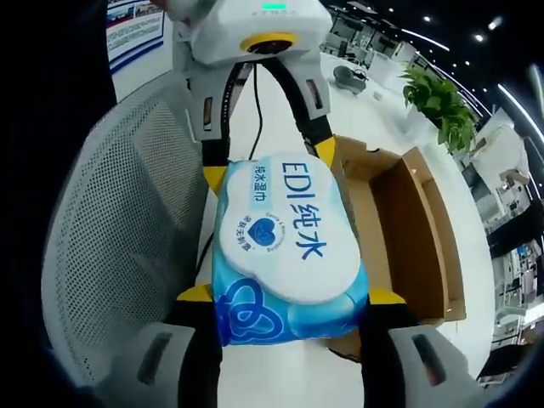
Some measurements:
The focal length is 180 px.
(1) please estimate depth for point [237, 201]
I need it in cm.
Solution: 10.3 cm from the camera.
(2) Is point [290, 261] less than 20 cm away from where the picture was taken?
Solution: yes
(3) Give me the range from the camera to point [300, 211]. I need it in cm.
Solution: Point [300, 211] sits about 10.0 cm away.
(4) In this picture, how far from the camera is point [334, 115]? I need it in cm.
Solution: About 44.4 cm from the camera.
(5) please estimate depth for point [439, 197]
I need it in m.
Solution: It's roughly 0.303 m from the lens.
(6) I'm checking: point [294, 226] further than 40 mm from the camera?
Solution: yes
